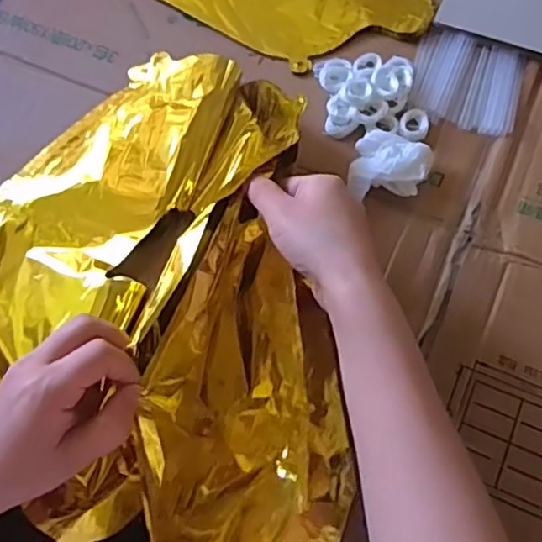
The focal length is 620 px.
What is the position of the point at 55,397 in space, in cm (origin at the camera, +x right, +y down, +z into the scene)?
(-10.9, 6.3, 31.3)

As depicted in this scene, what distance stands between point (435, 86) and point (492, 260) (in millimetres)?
157

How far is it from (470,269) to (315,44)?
237mm

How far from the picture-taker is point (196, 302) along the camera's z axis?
15.98 inches

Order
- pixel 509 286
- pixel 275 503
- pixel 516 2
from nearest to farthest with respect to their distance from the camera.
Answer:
pixel 275 503 < pixel 509 286 < pixel 516 2

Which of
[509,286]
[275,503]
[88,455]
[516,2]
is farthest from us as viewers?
[516,2]

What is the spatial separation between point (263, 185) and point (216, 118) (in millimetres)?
111

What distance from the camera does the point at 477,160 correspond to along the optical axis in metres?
0.491

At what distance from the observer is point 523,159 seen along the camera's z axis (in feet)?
1.606

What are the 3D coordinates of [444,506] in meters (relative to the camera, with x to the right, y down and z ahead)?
(0.087, 0.117, 0.316)

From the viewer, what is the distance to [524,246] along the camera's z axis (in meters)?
0.460

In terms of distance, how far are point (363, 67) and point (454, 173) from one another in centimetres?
11.9

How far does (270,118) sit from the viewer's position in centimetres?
47.9

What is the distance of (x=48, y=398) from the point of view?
311 millimetres

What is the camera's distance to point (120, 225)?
0.469m

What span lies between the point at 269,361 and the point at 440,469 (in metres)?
0.136

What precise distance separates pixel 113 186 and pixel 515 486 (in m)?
0.354

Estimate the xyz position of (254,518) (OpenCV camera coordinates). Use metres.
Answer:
(-0.010, 0.151, 0.385)

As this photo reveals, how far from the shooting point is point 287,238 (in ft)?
1.224

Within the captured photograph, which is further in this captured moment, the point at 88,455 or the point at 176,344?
the point at 176,344

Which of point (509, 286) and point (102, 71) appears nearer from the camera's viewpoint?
point (509, 286)

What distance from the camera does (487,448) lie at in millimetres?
419

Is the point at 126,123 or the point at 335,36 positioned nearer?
the point at 126,123
